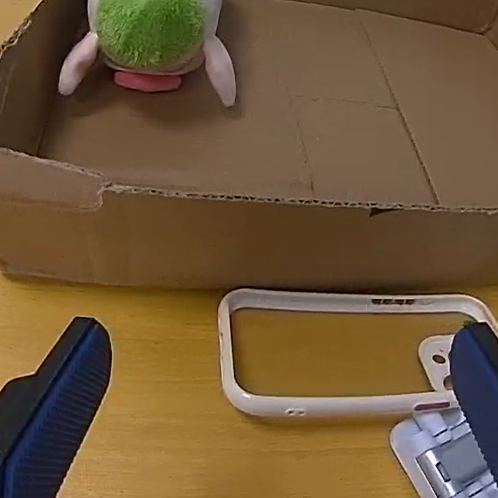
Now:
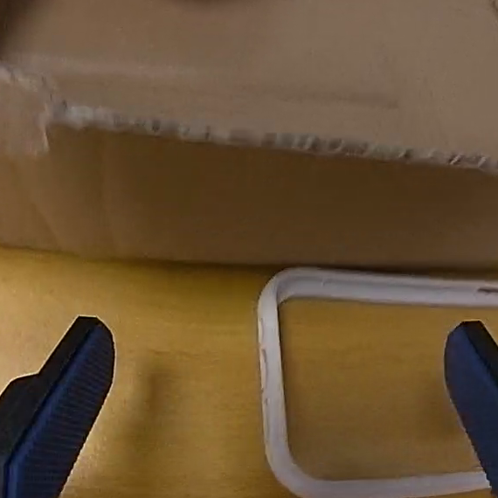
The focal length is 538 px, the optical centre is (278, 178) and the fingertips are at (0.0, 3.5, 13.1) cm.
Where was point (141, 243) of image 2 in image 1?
[146, 274]
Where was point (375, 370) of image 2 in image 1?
[299, 353]
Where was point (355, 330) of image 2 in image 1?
[284, 329]
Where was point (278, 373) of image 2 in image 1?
[230, 351]
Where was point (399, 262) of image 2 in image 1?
[308, 281]
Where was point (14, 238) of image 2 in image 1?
[65, 275]
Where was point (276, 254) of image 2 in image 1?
[225, 277]
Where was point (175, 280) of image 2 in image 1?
[165, 301]
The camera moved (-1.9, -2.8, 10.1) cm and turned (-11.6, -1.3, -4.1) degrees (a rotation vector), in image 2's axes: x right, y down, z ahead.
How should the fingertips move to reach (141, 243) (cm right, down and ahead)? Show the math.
Match in image 1: (146, 274)
Lens distortion: small
Corrected for the turn = (146, 274) rotated by (11.6, 1.3, 4.1) degrees = (158, 155)
Disparity in y = 155 - 243 = -88 px
Pixels from centre = 155 - 178 = -23 px
Depth = (focal length × move down - pixels from centre × move ahead) / disparity = (538 × (-2.8) - (-23) × 10.1) / (-88) = (-1506.4 - (-232.3)) / (-88) = -1274.1 / (-88) = 14.5 cm
Right of the camera = (x - centre x) × depth / focal length = (141 - 278) × 14.5 / 538 = -3.7 cm
Down from the camera = (y - centre y) × depth / focal length = (243 - 178) × 14.5 / 538 = 1.8 cm
From the fingertips = (right, down, depth) - fingertips = (-3.7, 1.8, 14.5) - (0.0, 3.5, 13.1) = (-3.7, -1.7, 1.4) cm
Between the fingers? no
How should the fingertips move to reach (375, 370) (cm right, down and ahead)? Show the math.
Match in image 1: (299, 353)
Lens distortion: noticeable, but triangulation still works here
Corrected for the turn = (299, 353) rotated by (11.6, 1.3, 4.1) degrees = (302, 240)
Disparity in y = 240 - 370 = -130 px
Pixels from centre = 240 - 178 = 62 px
Depth = (focal length × move down - pixels from centre × move ahead) / disparity = (538 × (-2.8) - 62 × 10.1) / (-130) = (-1506.4 - 626.2) / (-130) = -2132.6 / (-130) = 16.4 cm
Right of the camera ≈ 3.1 cm
Down from the camera ≈ 6.2 cm
From the fingertips = (right, down, depth) - fingertips = (3.1, 6.2, 16.4) - (0.0, 3.5, 13.1) = (3.1, 2.7, 3.3) cm
Between the fingers? no
